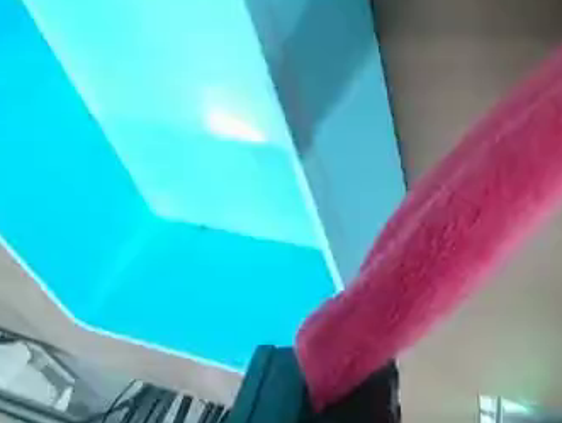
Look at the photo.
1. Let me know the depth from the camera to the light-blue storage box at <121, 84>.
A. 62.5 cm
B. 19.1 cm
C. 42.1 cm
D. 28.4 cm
C
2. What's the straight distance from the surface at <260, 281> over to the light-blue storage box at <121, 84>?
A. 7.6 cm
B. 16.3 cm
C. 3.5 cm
B
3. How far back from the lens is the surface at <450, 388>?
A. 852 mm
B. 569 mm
B
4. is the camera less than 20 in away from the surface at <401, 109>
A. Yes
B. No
A
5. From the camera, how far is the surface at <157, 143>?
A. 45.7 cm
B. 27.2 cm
A
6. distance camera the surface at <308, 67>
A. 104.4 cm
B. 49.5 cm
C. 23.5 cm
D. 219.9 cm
C
